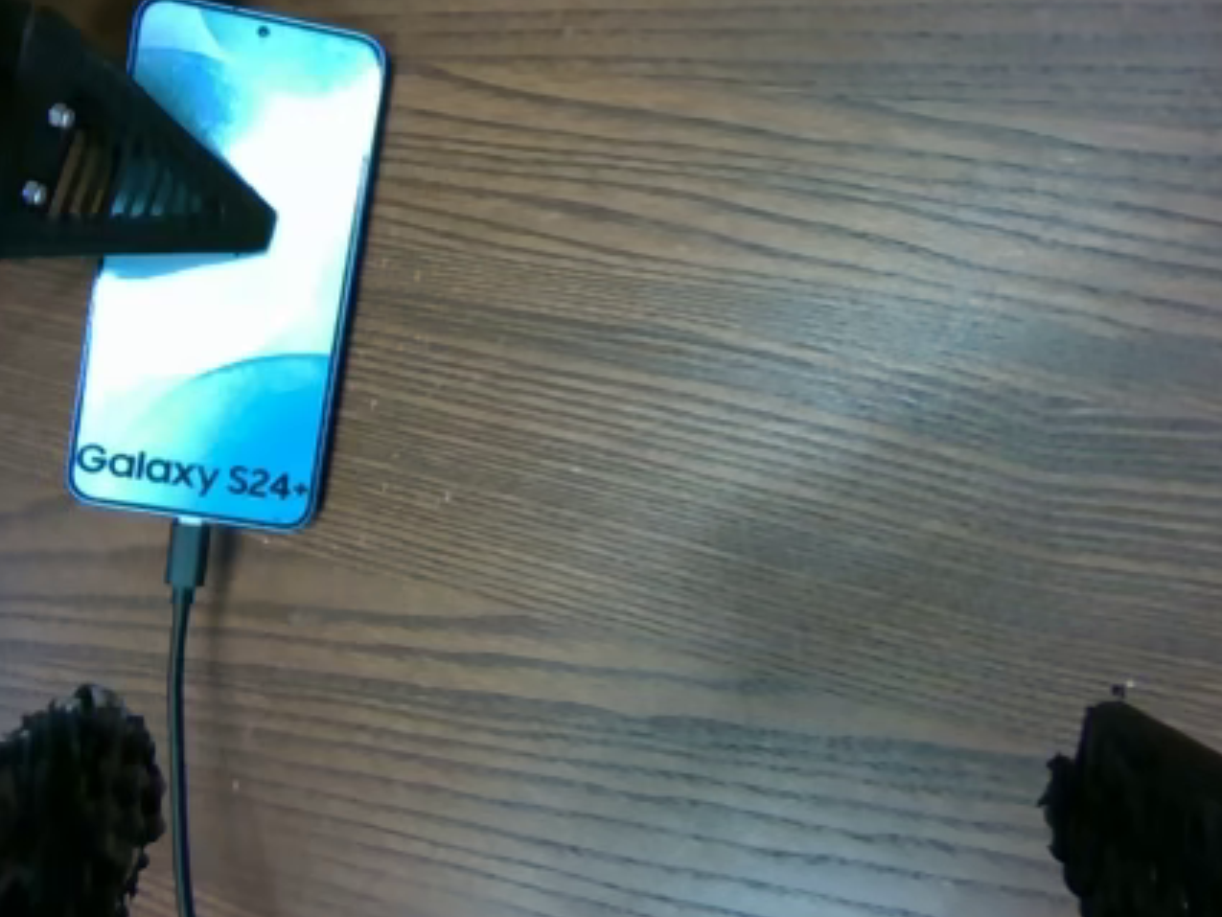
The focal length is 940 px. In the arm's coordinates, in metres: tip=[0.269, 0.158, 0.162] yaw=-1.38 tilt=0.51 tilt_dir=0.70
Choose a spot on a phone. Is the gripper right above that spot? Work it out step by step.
Phone: pixel (214, 346)
Spot straight below the gripper: (785, 536)
Error right in the image ~ -0.174 m
Error up in the image ~ 0.053 m
Image right, in the arm's axes = (cos(yaw), sin(yaw)) = (cos(-1.38), sin(-1.38)) = (0.190, -0.982)
Image up, in the arm's axes = (-sin(yaw), cos(yaw)) = (0.982, 0.190)
Move = error right * image right + error up * image up = -0.174 * (0.190, -0.982) + 0.053 * (0.982, 0.190) = (0.019, 0.181) m
Target = tip + move = (0.269, 0.158) + (0.019, 0.181) = (0.288, 0.339) m
Distance to move = sqrt(0.019**2 + 0.181**2) = 0.182 m
Lined up (within 0.02 m)? 0.182 >= 0.02, so no
